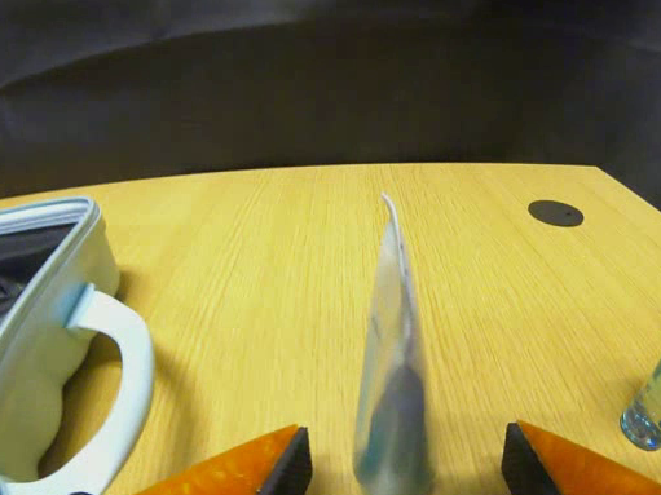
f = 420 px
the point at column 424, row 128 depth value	42.6 cm
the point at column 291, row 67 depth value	38.8 cm
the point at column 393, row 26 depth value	35.8 cm
